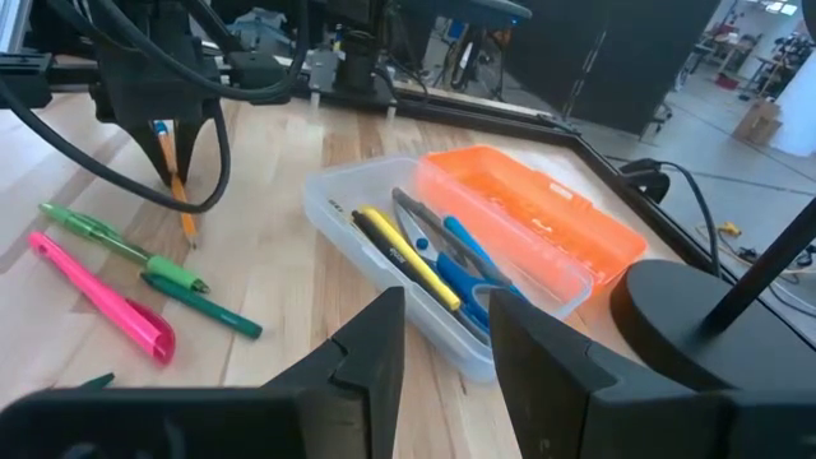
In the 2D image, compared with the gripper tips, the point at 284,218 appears higher.
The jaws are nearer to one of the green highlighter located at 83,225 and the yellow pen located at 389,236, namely the yellow pen.
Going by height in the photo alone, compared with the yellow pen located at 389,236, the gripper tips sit lower.
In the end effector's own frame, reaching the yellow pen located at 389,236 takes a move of 1.1 inches left, 2.5 inches down and 8.5 inches forward.
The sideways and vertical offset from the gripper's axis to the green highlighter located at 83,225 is 9.0 inches left and 1.4 inches down.
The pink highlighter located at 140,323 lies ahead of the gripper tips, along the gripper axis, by 3.8 inches.
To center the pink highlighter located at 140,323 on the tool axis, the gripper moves 6.2 inches left and 2.7 inches down.
